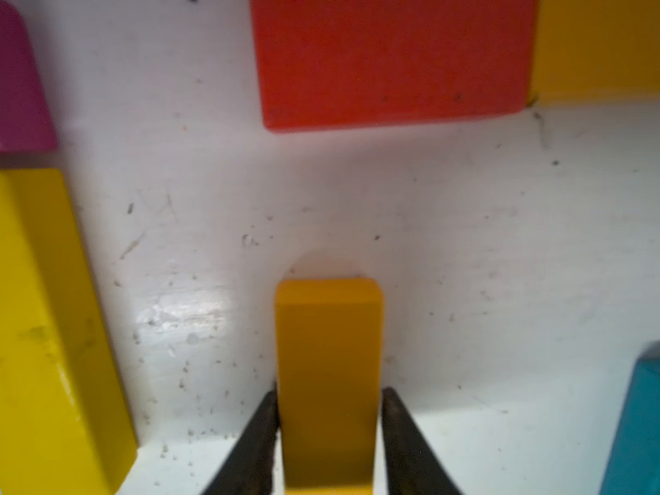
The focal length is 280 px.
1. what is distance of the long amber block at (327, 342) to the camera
7.3cm
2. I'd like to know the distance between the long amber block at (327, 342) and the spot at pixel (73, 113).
8.2cm
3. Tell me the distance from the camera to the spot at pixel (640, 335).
10.5cm
